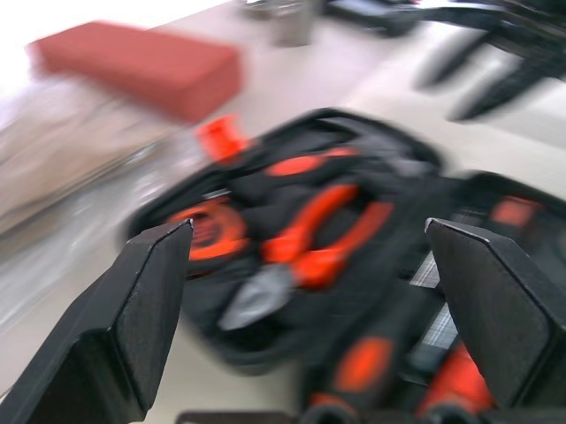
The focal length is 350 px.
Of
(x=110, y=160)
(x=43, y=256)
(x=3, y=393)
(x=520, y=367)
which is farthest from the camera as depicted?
(x=110, y=160)

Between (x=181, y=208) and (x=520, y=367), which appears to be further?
(x=181, y=208)

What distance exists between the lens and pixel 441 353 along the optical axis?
172mm

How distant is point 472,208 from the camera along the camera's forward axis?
25.1cm

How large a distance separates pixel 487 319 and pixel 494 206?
8.42 inches

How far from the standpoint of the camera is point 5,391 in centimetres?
17.0

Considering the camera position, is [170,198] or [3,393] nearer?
[3,393]

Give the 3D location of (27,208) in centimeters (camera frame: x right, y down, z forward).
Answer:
(-18.0, -0.4, 24.1)

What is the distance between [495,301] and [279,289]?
13.2 cm

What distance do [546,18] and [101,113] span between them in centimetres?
36.5

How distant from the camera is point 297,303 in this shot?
7.38 inches

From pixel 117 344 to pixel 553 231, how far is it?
0.281 metres

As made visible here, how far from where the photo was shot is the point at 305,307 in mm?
185

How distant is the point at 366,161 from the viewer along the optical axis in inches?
10.94

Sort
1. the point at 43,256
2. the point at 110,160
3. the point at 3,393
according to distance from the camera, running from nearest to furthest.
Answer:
1. the point at 3,393
2. the point at 43,256
3. the point at 110,160

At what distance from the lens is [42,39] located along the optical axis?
421 millimetres

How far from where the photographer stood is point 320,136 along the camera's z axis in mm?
304

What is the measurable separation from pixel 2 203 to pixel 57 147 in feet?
0.206

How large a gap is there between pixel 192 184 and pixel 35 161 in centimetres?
13.3

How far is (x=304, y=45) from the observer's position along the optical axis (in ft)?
1.752

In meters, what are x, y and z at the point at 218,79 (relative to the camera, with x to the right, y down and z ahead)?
(-0.068, -0.142, 0.367)

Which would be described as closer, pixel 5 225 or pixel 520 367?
pixel 520 367

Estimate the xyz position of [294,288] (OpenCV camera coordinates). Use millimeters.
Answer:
(6, 42, 195)
